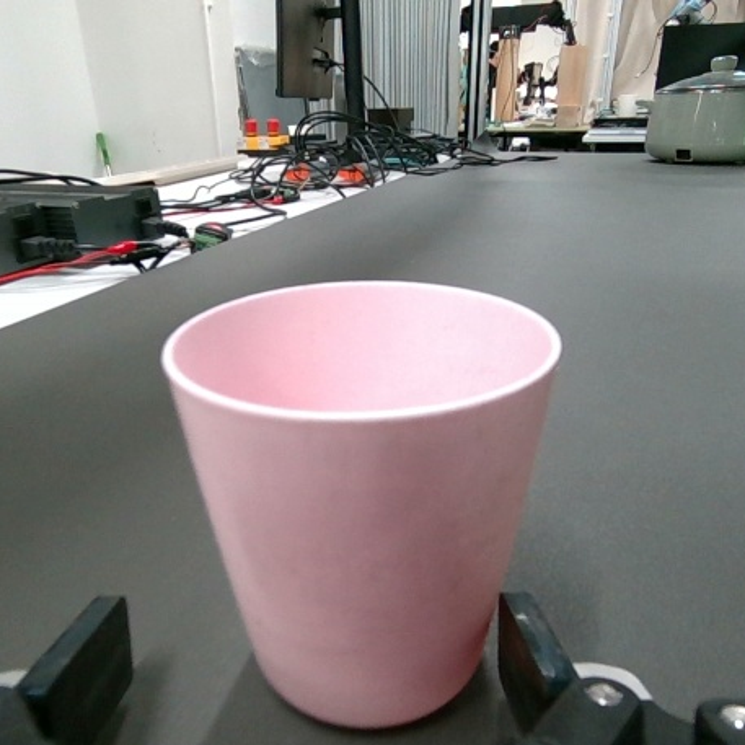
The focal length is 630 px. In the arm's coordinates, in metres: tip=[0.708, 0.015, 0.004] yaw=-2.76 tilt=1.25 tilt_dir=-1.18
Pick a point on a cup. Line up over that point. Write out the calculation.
Cup: at (361, 489)
Where the gripper would land: (317, 637)
Error right in the image: about 0.014 m
Error up in the image: about -0.042 m, ignoring height (the point only appears above the landing spot because of the viewpoint)
Image right, in the arm's axes = (cos(yaw), sin(yaw)) = (cos(-2.76), sin(-2.76)) = (-0.928, -0.372)
Image up, in the arm's axes = (-sin(yaw), cos(yaw)) = (0.372, -0.928)
Move = error right * image right + error up * image up = 0.014 * (-0.928, -0.372) + (-0.042) * (0.372, -0.928) = (-0.029, 0.034) m
Target = tip + move = (0.708, 0.015) + (-0.029, 0.034) = (0.679, 0.049) m
Length of the move = sqrt((-0.029)^2 + 0.034^2) = 0.045 m
Already lined up (within 0.02 m)? 0.045 >= 0.02, so no
